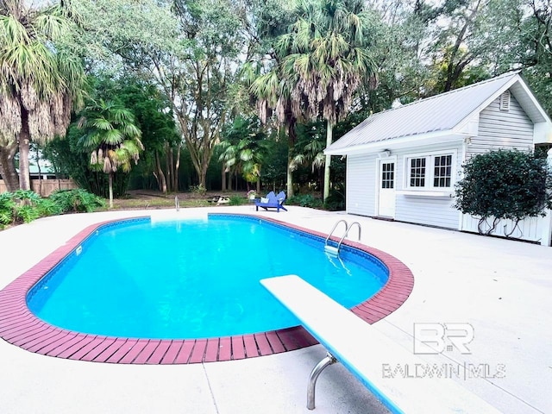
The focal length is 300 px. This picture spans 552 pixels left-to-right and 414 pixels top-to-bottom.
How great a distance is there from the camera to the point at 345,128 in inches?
583

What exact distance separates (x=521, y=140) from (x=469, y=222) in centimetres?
318

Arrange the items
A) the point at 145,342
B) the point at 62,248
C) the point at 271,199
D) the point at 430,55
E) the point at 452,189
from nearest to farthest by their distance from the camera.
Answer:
1. the point at 145,342
2. the point at 62,248
3. the point at 452,189
4. the point at 271,199
5. the point at 430,55

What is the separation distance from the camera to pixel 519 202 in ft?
19.6

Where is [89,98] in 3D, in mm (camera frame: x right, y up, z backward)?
(-7183, 4164, -11656)

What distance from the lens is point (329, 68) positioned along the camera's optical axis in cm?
1156

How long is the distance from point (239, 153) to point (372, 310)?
13.5m

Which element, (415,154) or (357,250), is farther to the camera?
(415,154)

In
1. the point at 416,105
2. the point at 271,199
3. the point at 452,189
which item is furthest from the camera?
the point at 271,199

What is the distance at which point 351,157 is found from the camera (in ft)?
37.8

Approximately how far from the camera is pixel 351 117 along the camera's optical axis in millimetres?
14641

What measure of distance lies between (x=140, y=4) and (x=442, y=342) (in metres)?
15.8

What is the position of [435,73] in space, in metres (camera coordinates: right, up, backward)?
(7.81, 6.54, -14.87)

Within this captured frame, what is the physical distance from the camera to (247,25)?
1564 cm

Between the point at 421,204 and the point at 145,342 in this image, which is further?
the point at 421,204

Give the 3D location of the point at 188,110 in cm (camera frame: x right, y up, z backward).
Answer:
(-571, 627, -1977)

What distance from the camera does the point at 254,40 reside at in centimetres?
1611

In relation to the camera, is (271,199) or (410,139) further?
(271,199)

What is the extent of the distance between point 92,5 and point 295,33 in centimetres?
810

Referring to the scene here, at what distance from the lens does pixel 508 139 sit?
8.09 m

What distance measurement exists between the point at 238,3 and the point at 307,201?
10.5 metres

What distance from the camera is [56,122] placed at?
10.5 meters

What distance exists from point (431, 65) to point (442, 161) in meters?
10.1
